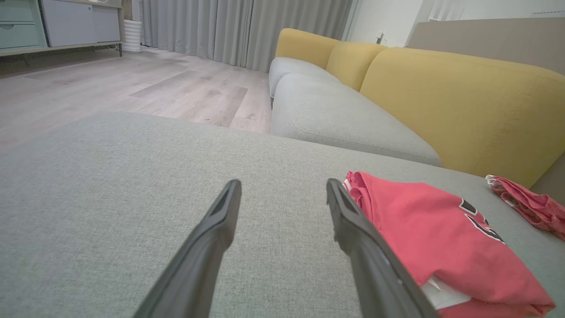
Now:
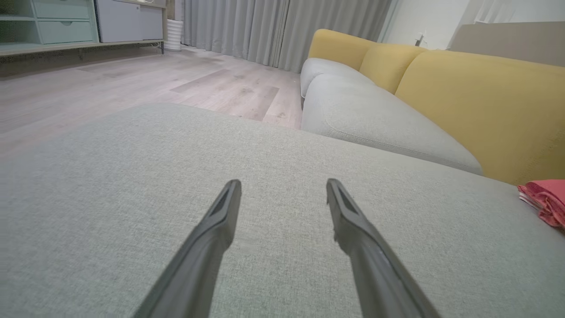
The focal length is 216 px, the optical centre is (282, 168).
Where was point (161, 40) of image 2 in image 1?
[119, 42]
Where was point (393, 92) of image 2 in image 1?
[358, 89]
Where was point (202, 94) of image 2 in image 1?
[166, 98]
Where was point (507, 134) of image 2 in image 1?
[461, 126]
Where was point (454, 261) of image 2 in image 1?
hidden
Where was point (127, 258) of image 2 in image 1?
[64, 295]
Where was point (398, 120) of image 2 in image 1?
[362, 117]
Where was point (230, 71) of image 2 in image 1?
[196, 73]
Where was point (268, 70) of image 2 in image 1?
[235, 70]
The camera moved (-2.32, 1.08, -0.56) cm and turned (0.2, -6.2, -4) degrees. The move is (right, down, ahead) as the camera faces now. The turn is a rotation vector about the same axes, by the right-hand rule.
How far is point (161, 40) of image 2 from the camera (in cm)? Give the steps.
Match in image 1: (119, 42)
Lens distortion: too large to triangulate
Estimated depth: about 241.7 cm
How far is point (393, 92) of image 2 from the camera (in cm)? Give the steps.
Match in image 1: (358, 89)
Lens distortion: small
With the camera's turn undone = (358, 89) rotated by (-0.2, 6.2, 4) degrees = (391, 93)
Disparity in x = 391 - 393 = -2 px, too small to triangulate
Estimated depth: about 158.0 cm
